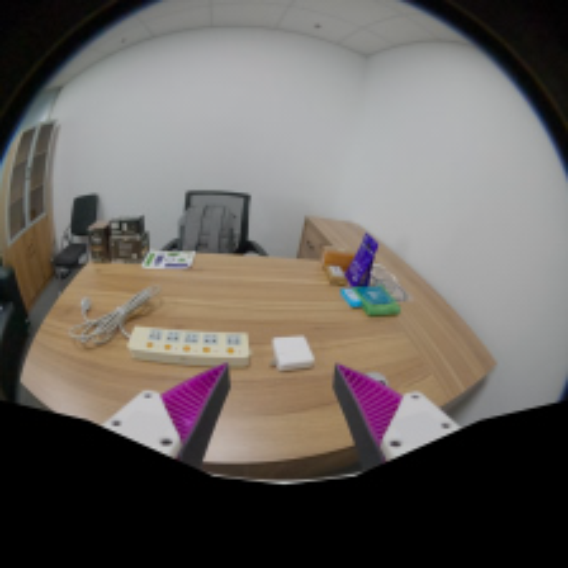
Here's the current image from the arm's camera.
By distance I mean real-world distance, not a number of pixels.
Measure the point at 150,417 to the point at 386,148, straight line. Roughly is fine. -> 177 cm.
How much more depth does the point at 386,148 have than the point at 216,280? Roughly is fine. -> 58 cm.
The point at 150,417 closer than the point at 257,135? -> Yep.
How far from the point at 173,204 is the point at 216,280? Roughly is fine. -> 132 cm.
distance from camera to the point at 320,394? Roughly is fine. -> 40 cm.
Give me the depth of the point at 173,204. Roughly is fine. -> 159 cm.
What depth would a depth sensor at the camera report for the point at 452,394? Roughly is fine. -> 41 cm.
